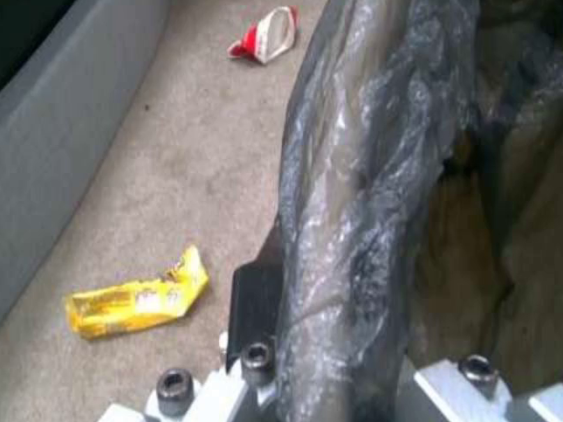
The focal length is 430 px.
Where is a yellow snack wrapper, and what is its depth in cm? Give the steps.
Position in the image: (136, 300)
Opposite edges: (70, 328), (208, 273)
Size in pixels = √((208 - 70)² + (328 - 273)²) = 149 px
Actual size ≈ 19.0 cm
Depth = focal length × actual size / size in pixels = 430 × 19.0 / 149 = 54.8 cm
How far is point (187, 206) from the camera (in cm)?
71.0
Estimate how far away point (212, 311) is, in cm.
59.5
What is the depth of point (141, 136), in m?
0.82
